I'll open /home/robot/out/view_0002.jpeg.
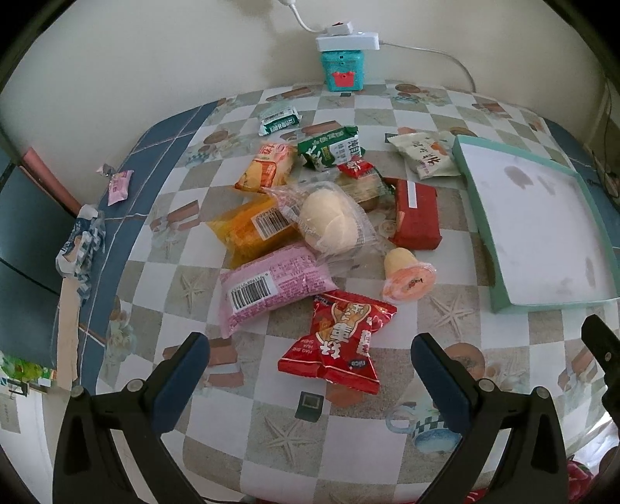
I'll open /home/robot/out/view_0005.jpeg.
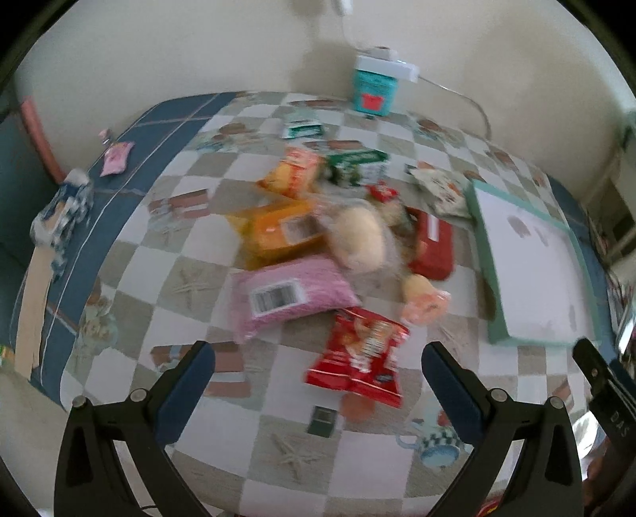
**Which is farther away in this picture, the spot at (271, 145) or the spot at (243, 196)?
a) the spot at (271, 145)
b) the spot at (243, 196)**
a

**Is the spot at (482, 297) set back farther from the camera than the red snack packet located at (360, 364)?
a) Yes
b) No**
a

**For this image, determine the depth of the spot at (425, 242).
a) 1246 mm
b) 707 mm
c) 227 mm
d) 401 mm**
c

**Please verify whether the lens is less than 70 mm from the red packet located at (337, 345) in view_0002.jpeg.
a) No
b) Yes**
a

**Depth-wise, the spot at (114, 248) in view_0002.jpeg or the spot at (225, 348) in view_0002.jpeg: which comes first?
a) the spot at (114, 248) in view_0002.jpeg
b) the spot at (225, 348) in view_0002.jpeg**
b

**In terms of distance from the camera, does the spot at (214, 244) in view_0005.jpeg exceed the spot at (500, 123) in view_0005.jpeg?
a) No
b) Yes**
a

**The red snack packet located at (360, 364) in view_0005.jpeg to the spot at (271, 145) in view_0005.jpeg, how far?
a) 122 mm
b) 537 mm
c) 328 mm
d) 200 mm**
c

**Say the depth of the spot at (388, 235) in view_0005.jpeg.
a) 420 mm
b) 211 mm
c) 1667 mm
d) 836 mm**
b

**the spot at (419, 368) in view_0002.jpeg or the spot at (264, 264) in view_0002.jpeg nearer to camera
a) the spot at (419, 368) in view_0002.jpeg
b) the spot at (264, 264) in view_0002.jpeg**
a

